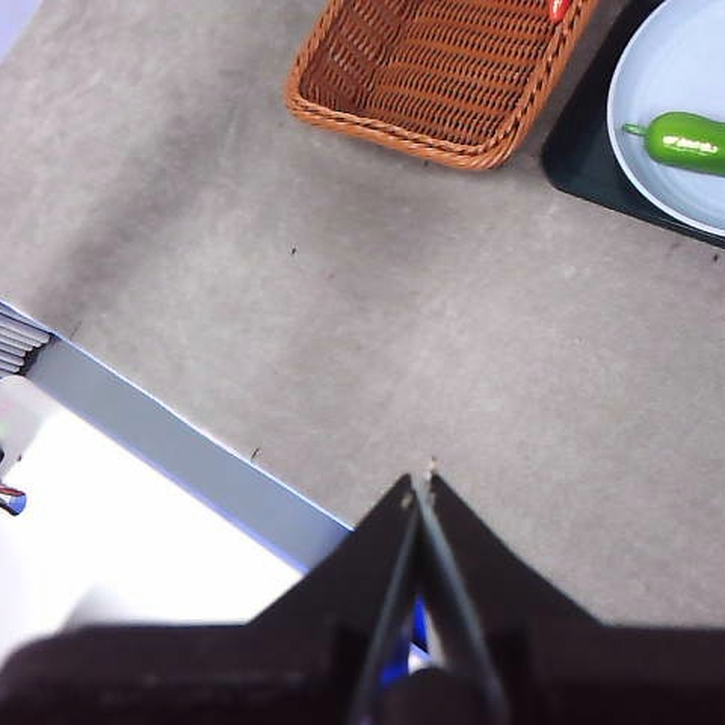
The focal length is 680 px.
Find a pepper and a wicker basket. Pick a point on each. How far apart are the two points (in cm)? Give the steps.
Pepper: at (681, 139), depth ≈ 40.3 cm
Wicker basket: at (446, 82), depth ≈ 50.4 cm
Offset in the image plane ≈ 15.4 cm
Depth offset = 50.4 - 40.3 = 10.1 cm
Total distance = sqrt(offset in the image plane^2 + depth offset^2) = sqrt(15.4^2 + 10.1^2) = 18.4 cm
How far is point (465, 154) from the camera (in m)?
0.418
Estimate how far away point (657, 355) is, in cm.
40.3
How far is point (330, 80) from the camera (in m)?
0.493
